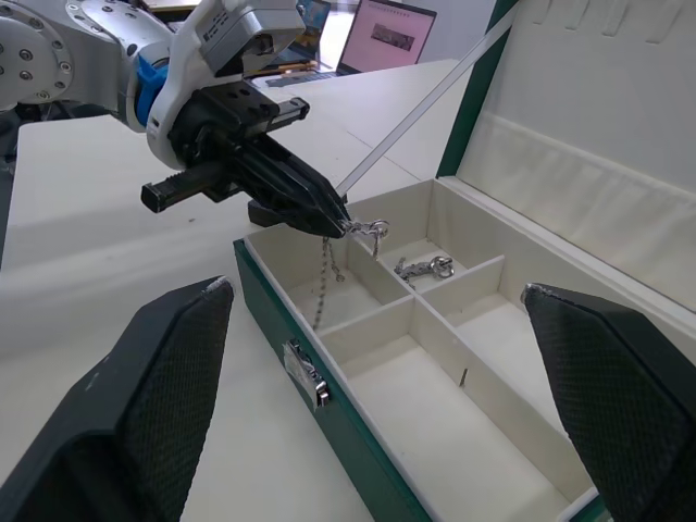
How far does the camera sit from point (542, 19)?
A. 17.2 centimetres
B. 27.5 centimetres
B. 27.5 centimetres
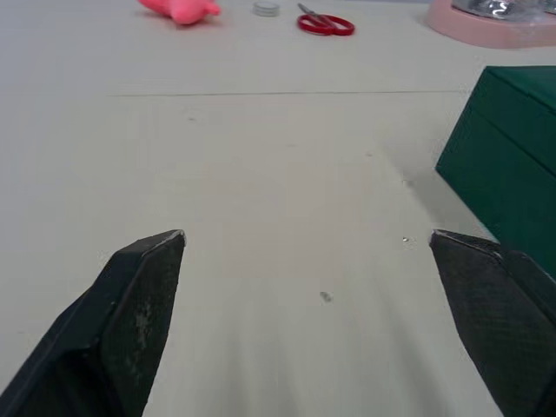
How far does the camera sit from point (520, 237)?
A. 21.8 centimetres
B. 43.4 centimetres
A. 21.8 centimetres
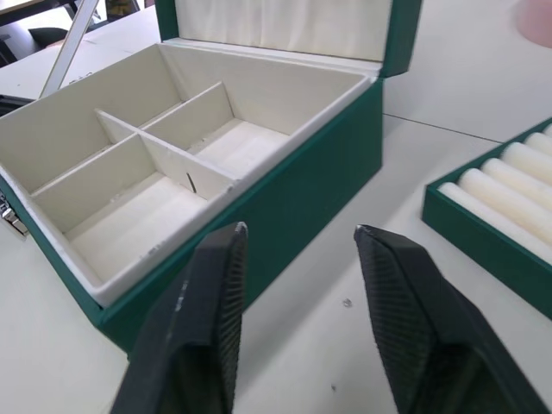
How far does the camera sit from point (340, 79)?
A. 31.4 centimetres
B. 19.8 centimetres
B. 19.8 centimetres
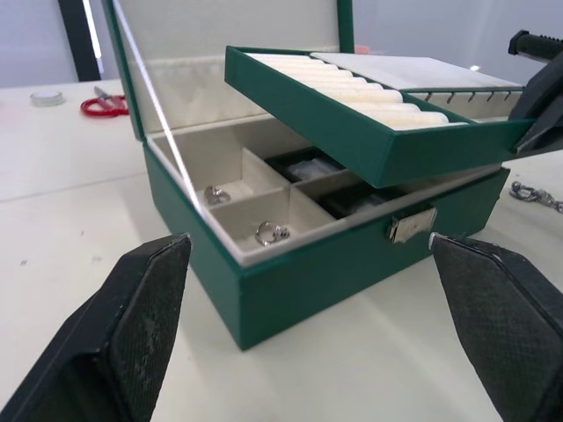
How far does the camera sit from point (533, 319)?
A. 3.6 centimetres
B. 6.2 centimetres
B. 6.2 centimetres
